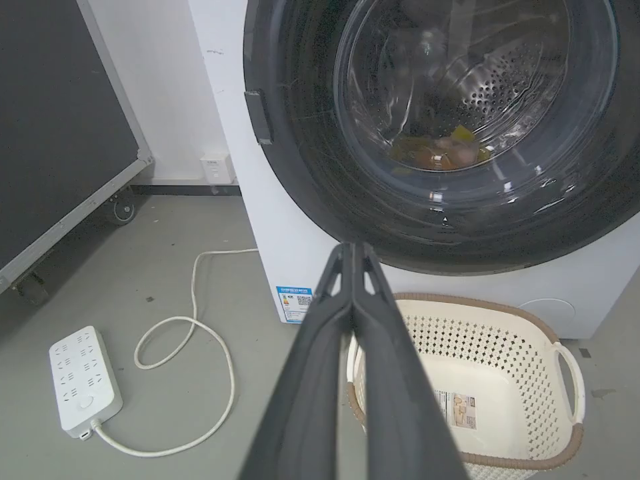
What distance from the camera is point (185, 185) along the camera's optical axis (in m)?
1.270

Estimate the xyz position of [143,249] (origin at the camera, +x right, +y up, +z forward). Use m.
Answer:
(-0.534, -0.029, 1.056)

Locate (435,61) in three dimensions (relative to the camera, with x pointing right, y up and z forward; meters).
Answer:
(0.135, 0.211, 0.365)

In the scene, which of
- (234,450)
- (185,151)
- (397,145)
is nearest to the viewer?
(397,145)

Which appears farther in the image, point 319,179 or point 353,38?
point 319,179

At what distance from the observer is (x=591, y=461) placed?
0.449 m

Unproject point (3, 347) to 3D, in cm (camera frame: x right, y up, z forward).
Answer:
(-74.7, -25.4, 82.3)

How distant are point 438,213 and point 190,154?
989mm

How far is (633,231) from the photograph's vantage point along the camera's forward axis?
0.406m

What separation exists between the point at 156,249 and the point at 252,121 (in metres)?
0.790

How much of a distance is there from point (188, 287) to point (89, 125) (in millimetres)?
548

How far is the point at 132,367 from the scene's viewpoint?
28.54 inches

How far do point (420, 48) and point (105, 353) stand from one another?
2.736 ft

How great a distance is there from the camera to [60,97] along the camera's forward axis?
0.873m

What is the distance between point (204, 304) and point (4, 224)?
1.508 ft

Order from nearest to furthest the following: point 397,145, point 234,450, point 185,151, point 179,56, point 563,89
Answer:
point 563,89
point 397,145
point 234,450
point 179,56
point 185,151

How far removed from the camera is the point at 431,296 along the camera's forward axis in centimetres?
55.4

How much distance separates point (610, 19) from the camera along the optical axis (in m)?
0.267

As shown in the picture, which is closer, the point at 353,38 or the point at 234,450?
the point at 353,38

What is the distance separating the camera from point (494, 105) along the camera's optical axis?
0.377m

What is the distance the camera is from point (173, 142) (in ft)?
3.800

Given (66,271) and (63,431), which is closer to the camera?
(63,431)

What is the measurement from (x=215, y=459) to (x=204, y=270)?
19.23 inches
